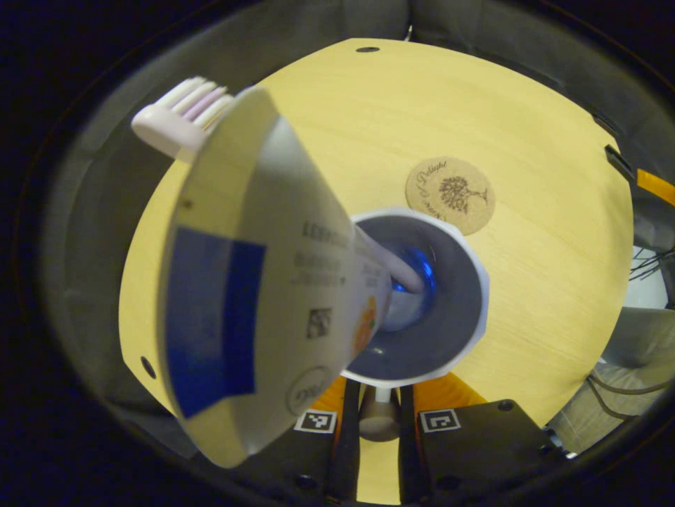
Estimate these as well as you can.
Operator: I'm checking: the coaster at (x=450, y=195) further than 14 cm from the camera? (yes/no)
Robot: yes
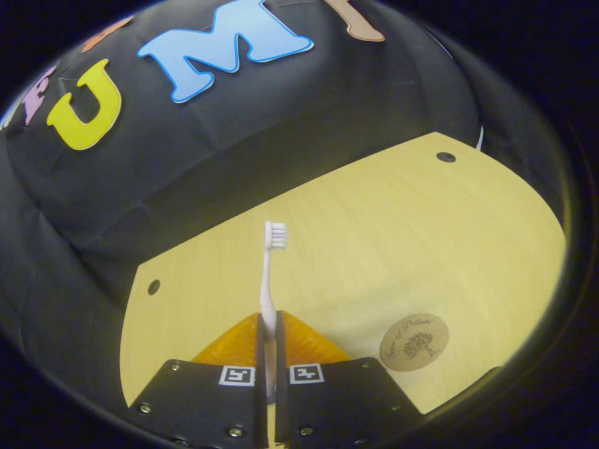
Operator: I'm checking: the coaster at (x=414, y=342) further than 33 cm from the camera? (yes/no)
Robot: no
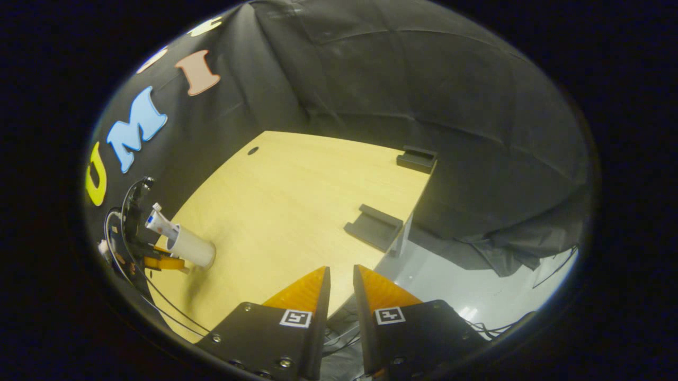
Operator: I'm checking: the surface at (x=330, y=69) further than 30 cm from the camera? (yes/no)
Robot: yes
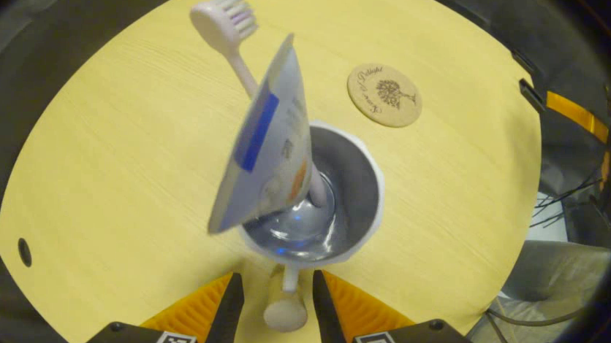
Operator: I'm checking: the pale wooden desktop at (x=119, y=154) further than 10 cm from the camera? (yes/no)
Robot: yes
